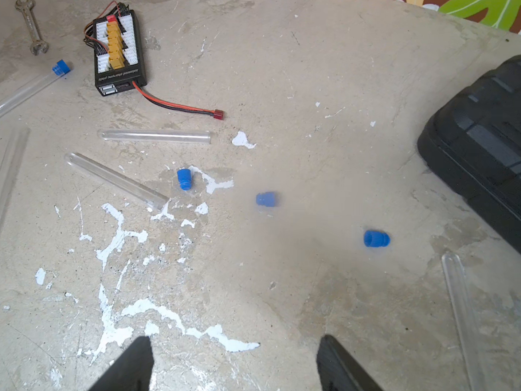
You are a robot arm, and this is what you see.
the blue stopper seen at (x=374, y=238) forward separation from the jaw tips along the tool axis (millimetres): 146
the blue stopper seen at (x=374, y=238) offset left or right of the fingertips (millimetres; count right as positive): 139
